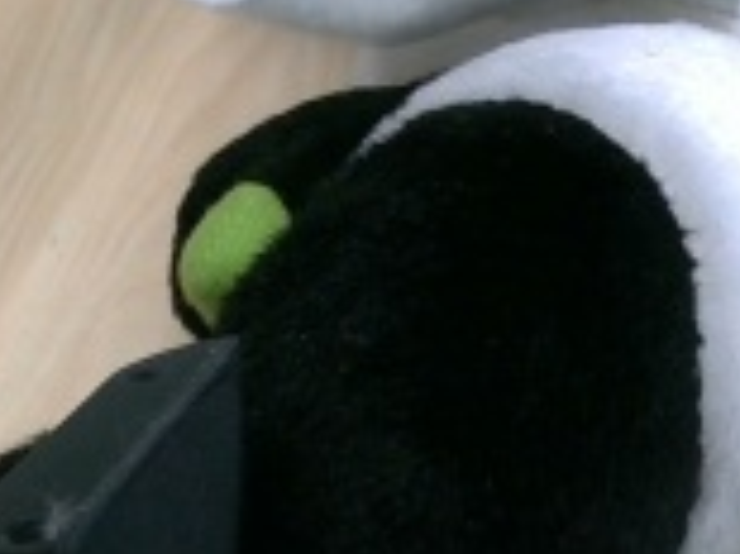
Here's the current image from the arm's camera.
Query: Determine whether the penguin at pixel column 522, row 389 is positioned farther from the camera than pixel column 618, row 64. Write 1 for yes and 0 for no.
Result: 0
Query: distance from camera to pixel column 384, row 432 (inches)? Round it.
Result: 4in
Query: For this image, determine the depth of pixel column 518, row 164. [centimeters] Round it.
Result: 10cm
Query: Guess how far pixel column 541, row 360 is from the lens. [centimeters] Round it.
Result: 9cm
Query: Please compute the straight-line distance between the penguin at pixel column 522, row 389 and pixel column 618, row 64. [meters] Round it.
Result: 0.04m
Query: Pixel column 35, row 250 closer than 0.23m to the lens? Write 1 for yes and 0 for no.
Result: 0
